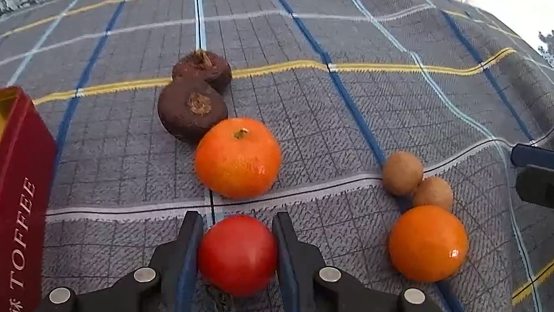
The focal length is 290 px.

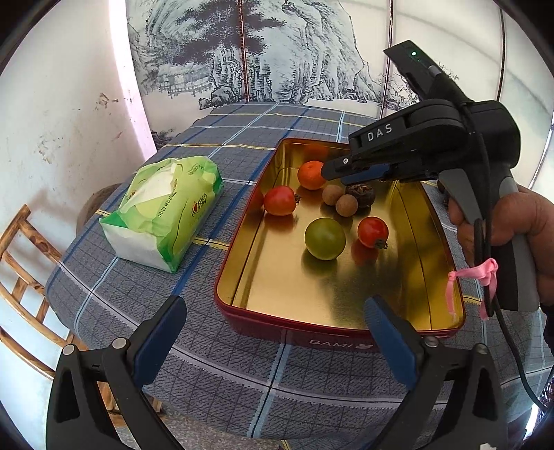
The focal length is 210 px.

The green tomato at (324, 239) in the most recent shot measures 36 mm across.
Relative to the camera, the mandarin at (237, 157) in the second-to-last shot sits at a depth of 124 mm.
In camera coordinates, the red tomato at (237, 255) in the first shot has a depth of 94 mm.
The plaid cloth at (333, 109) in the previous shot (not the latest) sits 187 mm from the camera.
